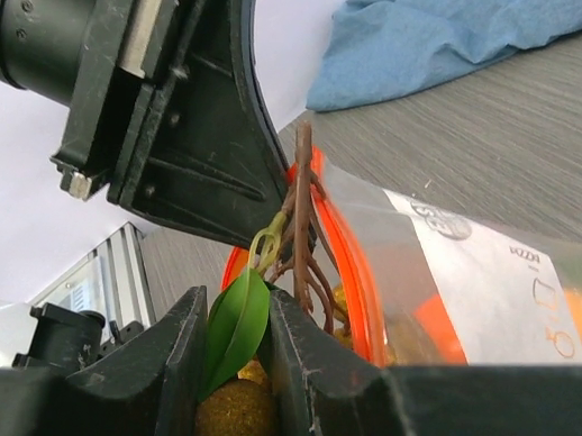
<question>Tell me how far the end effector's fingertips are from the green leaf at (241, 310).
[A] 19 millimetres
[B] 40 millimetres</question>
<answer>A</answer>
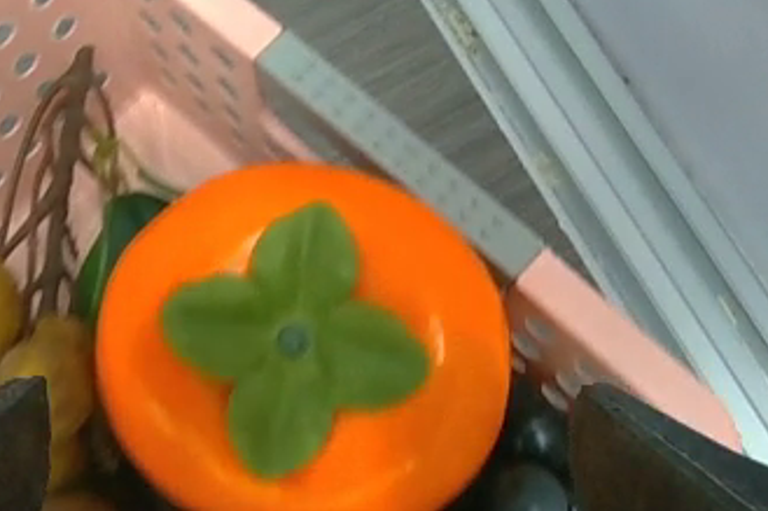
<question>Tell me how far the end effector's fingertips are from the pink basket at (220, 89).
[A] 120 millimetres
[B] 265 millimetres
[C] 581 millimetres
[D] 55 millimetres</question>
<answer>A</answer>
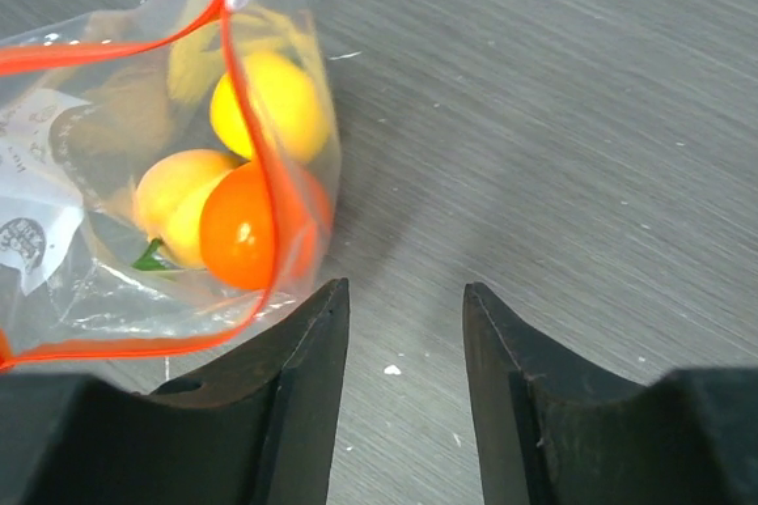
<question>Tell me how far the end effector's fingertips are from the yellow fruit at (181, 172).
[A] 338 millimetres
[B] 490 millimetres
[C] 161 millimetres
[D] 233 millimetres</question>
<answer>D</answer>
